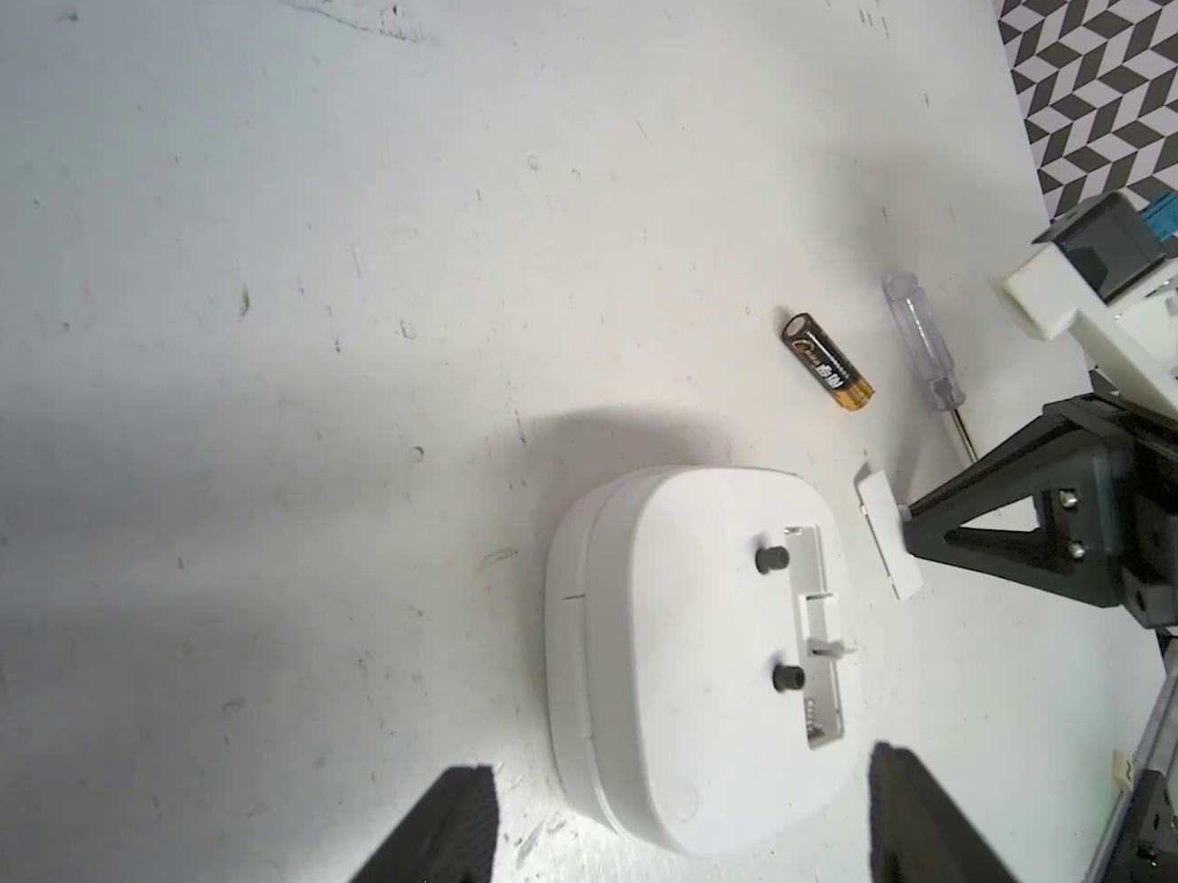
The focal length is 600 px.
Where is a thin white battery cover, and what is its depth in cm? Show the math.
Pixel: (887, 538)
Edge pixels: (865, 471), (913, 595)
Size in pixels = √((913 - 865)² + (595 - 471)²) = 133 px
Actual size ≈ 6.2 cm
Distance = focal length · actual size / size in pixels = 600 · 6.2 / 133 = 28.0 cm
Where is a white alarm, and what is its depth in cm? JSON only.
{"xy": [702, 663], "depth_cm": 15.2}
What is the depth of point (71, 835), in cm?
10.2
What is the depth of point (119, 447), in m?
0.115
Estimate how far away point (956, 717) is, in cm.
29.7
